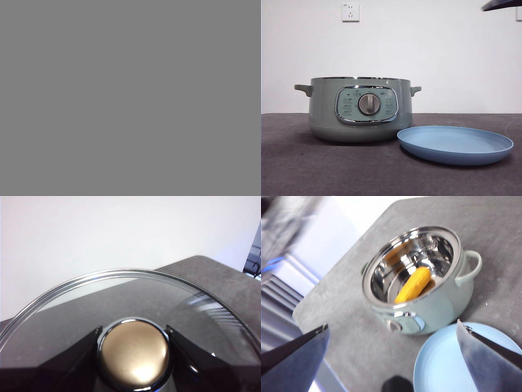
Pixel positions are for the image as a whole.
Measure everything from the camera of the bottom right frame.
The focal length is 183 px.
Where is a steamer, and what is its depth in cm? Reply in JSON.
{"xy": [444, 306], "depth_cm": 36.2}
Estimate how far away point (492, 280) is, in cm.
44.2
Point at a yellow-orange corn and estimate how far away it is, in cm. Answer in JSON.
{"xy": [415, 283], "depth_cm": 42.5}
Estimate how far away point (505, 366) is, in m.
0.07
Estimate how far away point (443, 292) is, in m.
0.34
